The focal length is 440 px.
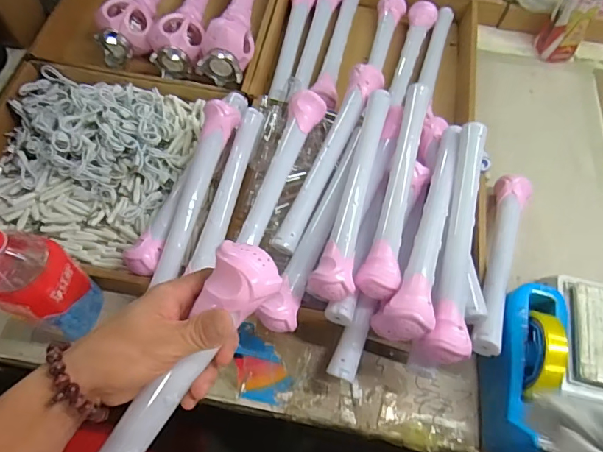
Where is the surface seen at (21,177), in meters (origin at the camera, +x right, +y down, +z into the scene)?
(-0.422, -0.073, 0.662)

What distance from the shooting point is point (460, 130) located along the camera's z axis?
0.61 m

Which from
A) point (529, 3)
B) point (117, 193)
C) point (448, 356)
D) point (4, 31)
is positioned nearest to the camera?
point (448, 356)

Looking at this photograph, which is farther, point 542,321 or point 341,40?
point 341,40

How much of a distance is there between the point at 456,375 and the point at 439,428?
7.4 centimetres

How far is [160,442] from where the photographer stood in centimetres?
98.6

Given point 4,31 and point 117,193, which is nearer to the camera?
point 117,193

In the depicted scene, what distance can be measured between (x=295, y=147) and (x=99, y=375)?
41.1cm

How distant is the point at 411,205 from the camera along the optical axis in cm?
60.8

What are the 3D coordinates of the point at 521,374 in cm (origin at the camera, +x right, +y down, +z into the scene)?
(25.3, 17.1, 51.3)

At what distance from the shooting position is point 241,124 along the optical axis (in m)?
0.65

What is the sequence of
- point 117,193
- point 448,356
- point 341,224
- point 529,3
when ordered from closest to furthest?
point 448,356 < point 341,224 < point 117,193 < point 529,3

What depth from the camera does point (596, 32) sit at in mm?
890

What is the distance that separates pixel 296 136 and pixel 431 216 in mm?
213

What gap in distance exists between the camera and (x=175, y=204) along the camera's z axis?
600 mm

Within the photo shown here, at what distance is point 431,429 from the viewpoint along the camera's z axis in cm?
55.0

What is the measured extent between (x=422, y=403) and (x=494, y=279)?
18.5 cm

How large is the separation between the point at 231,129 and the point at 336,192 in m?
0.17

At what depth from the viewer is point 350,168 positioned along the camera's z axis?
1.954ft

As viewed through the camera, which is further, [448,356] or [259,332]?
[259,332]

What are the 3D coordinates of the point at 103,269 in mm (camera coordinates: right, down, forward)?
(-271, 59, 603)

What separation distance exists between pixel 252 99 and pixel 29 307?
0.44 metres

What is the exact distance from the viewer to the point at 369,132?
23.98 inches
